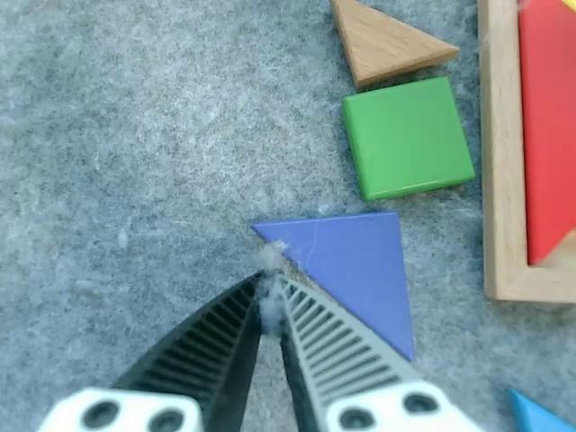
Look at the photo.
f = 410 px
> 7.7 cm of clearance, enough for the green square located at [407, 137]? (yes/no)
Yes
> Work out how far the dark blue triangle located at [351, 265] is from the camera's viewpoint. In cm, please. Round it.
Approx. 13 cm
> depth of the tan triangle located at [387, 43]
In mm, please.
Approx. 134 mm
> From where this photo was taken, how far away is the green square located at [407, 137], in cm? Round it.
Approx. 13 cm
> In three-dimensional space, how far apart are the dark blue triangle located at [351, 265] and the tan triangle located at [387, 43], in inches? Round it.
Approx. 3 in
